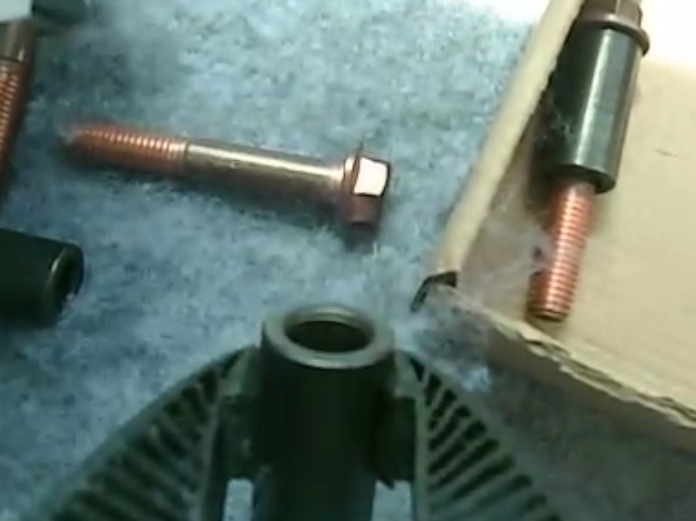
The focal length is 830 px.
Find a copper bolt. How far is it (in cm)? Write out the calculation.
Pixel: (349, 186)
Opposite edges: (95, 125), (384, 195)
Size in pixels = sqrt((384 - 95)^2 + (195 - 125)^2) = 297 px
Real size ≈ 6.8 cm
Depth = focal length * real size / size in pixels = 830 * 6.8 / 297 = 19.0 cm
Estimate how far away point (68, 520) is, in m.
0.086
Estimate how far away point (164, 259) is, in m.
0.185
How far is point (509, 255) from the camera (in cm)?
18.8
